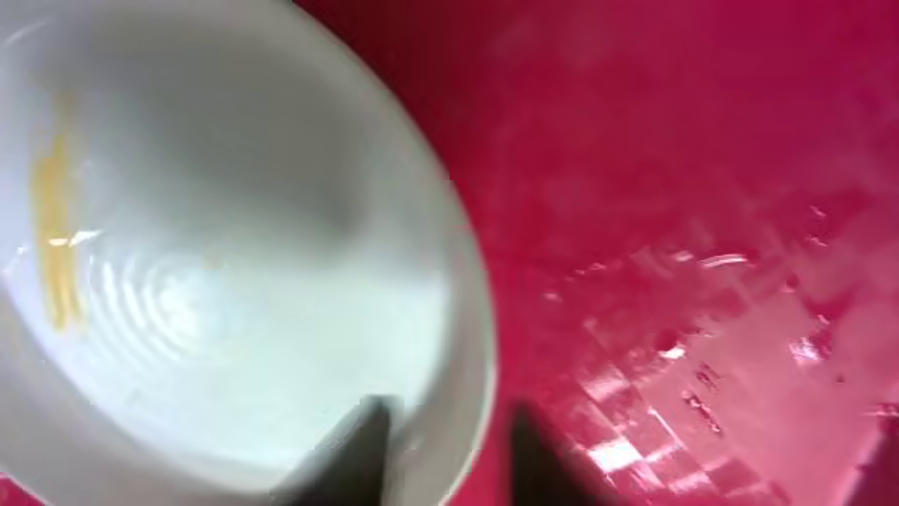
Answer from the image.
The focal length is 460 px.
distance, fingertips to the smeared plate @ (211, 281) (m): 0.073
